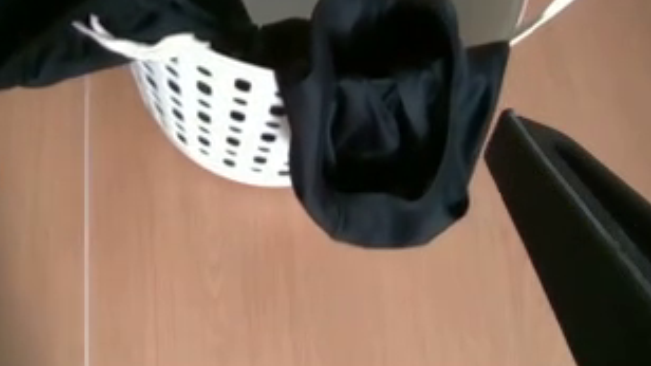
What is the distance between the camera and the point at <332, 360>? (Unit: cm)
Close to 79 centimeters.
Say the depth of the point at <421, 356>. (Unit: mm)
Roughly 813 millimeters.
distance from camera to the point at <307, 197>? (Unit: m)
Close to 0.56 meters.
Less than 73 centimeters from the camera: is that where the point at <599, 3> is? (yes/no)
no
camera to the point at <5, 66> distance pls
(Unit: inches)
Somewhere near 20 inches.
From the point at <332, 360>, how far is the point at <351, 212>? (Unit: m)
About 0.28 meters.
